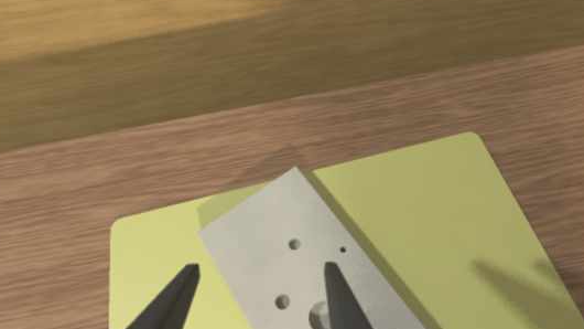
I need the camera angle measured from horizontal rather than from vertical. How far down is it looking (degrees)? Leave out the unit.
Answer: 63
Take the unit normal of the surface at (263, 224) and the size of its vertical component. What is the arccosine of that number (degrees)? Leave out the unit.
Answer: 0
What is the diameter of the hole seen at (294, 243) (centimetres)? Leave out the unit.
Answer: 1
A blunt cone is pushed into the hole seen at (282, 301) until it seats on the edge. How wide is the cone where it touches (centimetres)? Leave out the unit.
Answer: 1
